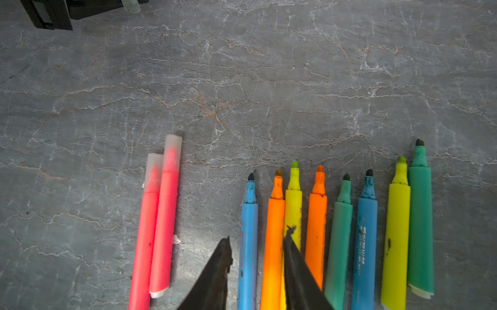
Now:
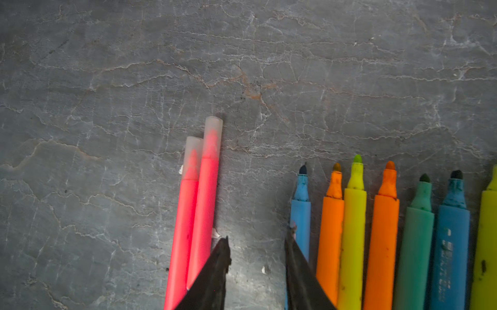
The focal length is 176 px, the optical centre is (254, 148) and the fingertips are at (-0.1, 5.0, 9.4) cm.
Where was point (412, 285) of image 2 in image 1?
[336, 265]
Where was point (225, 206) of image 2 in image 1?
[185, 214]
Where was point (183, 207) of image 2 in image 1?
[145, 217]
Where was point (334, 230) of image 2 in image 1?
[277, 226]
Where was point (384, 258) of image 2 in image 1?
[315, 245]
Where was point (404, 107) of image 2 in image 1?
[332, 120]
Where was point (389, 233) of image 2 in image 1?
[318, 224]
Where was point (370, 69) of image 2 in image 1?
[305, 89]
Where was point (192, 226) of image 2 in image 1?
[154, 234]
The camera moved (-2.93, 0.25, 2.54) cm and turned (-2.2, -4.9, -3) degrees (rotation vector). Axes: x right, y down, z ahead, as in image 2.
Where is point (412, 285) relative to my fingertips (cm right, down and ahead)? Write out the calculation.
In image 1: (336, 265)
Lens distortion: small
With the camera's turn undone = (336, 265) rotated by (2.2, 4.9, 3) degrees = (346, 265)
Shift in x = 346 - 412 = -66 px
Pixels from centre = 346 - 254 = 92 px
Depth = (focal length * move right - pixels from centre * move ahead) / shift = (176 * (-2.93) - 92 * 2.54) / (-66) = (-515.68 - 233.68) / (-66) = -749.36 / (-66) = 11.4 cm
Right of the camera: about 10.2 cm
Down from the camera: about 8.4 cm
From the fingertips = (right, down, depth) - fingertips = (10.2, 8.4, 11.4) - (-0.1, 5.0, 9.4) = (10.3, 3.4, 2.0) cm
Between the fingers? no
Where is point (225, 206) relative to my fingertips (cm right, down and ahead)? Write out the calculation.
In image 1: (185, 214)
Lens distortion: small
With the camera's turn undone = (185, 214) rotated by (2.2, 4.9, 3) degrees = (200, 201)
Shift in x = 200 - 225 = -25 px
Pixels from centre = 200 - 254 = -54 px
Depth = (focal length * move right - pixels from centre * move ahead) / shift = (176 * (-2.93) - (-54) * 2.54) / (-25) = (-515.68 - (-137.16)) / (-25) = -378.52 / (-25) = 15.1 cm
Right of the camera: about -2.5 cm
Down from the camera: about 4.7 cm
From the fingertips = (right, down, depth) - fingertips = (-2.5, 4.7, 15.1) - (-0.1, 5.0, 9.4) = (-2.4, -0.3, 5.7) cm
Between the fingers? no
